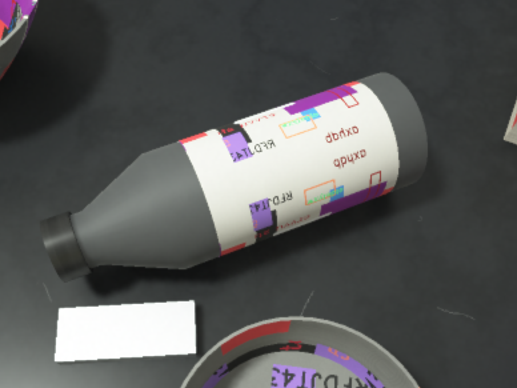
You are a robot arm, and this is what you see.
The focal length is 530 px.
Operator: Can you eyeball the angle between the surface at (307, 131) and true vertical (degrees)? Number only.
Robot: 86
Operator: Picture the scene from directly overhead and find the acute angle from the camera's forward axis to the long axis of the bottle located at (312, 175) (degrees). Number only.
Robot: 63
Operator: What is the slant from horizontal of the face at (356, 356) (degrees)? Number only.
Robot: 80
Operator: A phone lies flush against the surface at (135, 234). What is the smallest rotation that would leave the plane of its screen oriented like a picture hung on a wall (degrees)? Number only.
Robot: 43
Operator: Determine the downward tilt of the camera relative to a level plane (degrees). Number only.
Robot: 60
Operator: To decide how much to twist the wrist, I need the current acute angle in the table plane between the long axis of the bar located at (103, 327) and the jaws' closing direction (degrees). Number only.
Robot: 3
